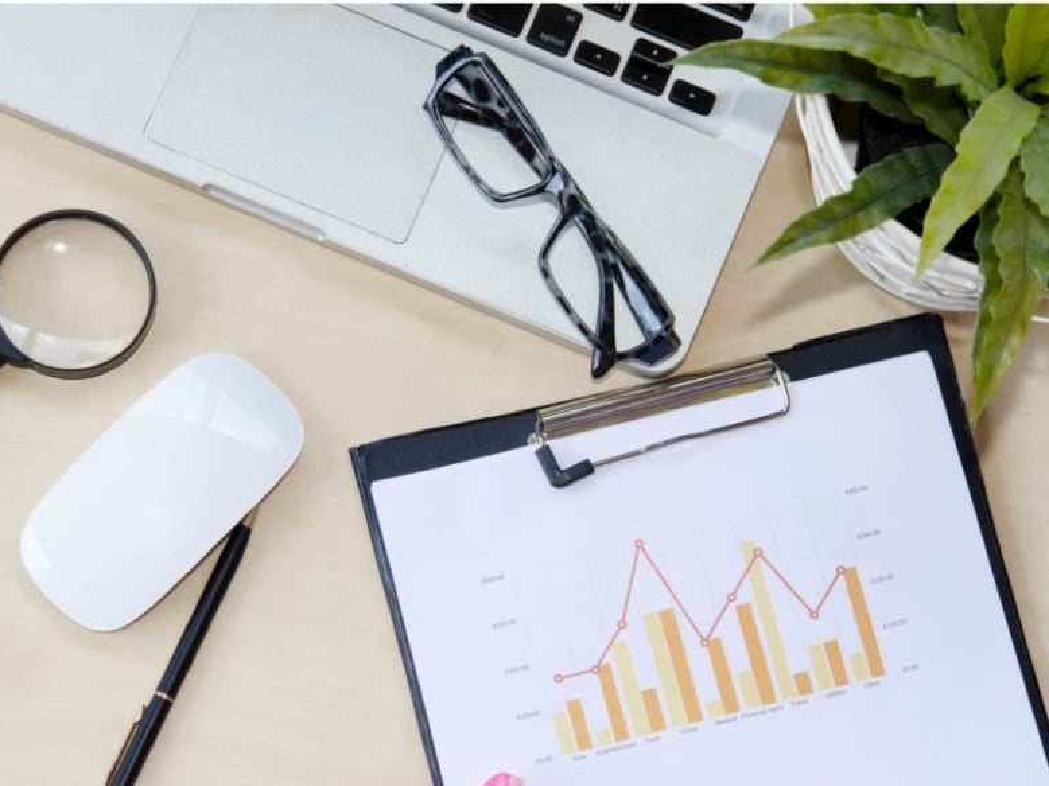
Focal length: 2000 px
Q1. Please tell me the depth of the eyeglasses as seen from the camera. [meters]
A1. 0.723m

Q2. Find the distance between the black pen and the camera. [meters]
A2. 0.709m

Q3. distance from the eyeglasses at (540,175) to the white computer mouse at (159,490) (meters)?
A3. 0.178m

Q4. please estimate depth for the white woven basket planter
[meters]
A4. 0.678m

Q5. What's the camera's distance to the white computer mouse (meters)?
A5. 0.707m

